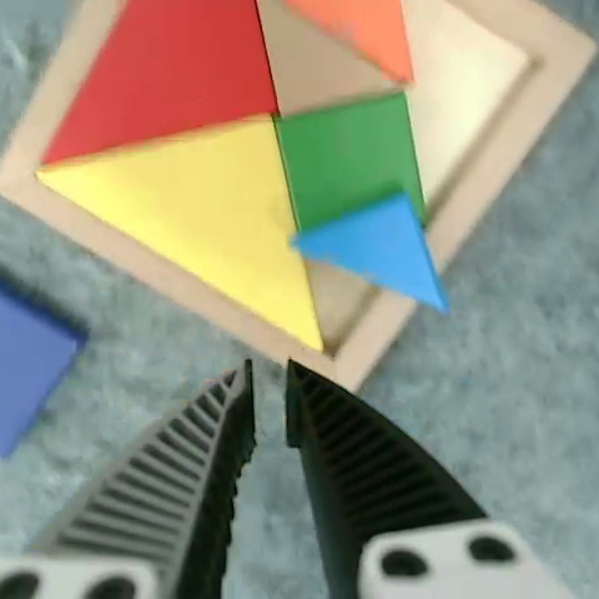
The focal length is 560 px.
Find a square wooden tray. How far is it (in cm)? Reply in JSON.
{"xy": [547, 74], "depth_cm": 14.6}
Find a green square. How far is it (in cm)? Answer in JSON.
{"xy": [347, 155], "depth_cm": 15.1}
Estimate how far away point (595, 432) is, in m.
0.175
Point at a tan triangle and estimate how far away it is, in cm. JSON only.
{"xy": [303, 69], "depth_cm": 14.8}
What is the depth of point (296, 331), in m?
0.162
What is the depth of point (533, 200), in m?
0.160
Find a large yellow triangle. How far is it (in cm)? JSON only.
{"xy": [204, 212], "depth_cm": 15.6}
